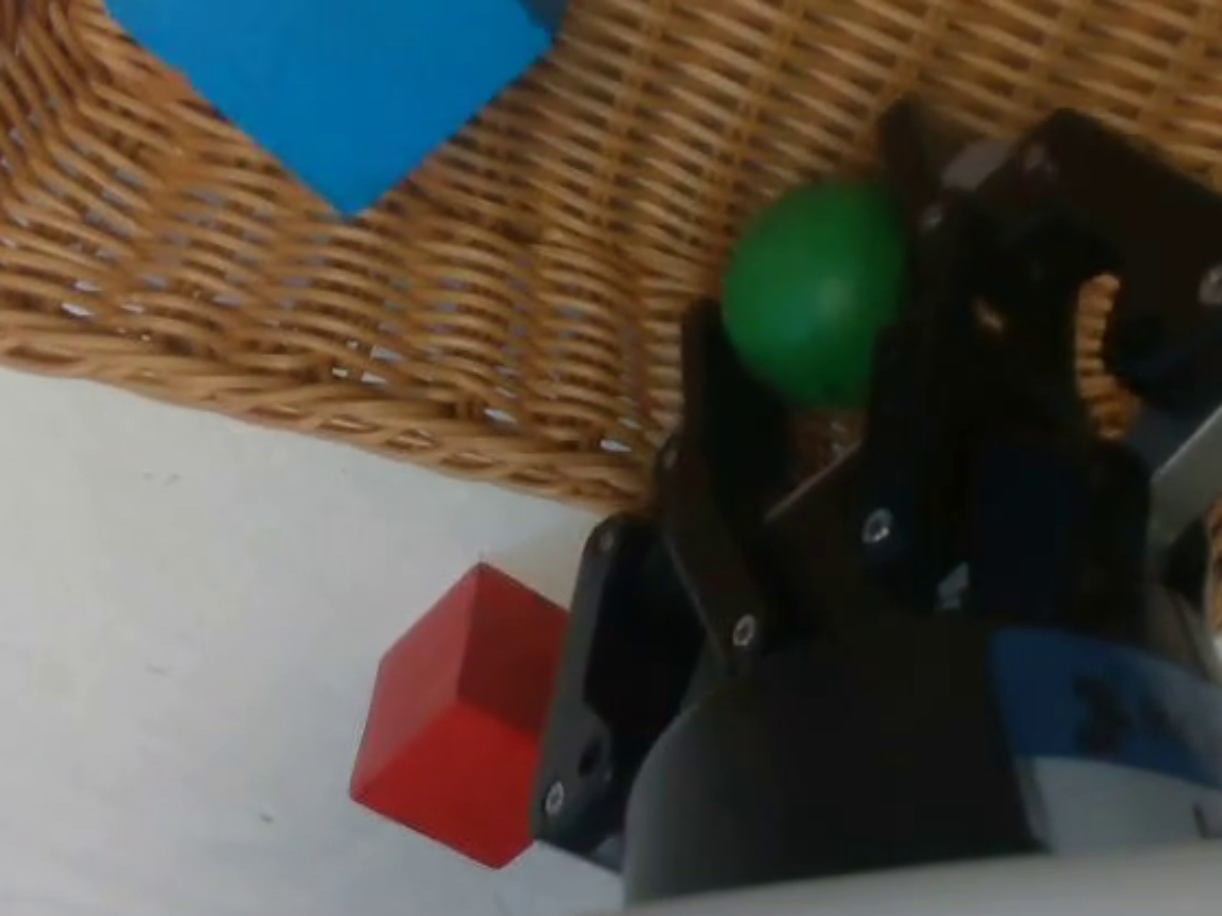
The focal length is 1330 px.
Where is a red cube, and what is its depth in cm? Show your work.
Position in the image: (450, 751)
Edge pixels: (433, 838), (500, 573)
Size in the image = sqrt((500 - 433)^2 + (838 - 573)^2) = 273 px
Physical size: about 7.0 cm
Distance from the camera = focal length * physical size / size in the image = 1330 * 7.0 / 273 = 34.1 cm
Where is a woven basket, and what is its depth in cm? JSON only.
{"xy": [478, 329], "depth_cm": 26.9}
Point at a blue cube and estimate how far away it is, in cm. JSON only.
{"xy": [346, 20], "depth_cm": 20.3}
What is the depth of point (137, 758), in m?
0.411
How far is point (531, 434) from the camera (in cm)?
26.3
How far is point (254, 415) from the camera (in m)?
0.254
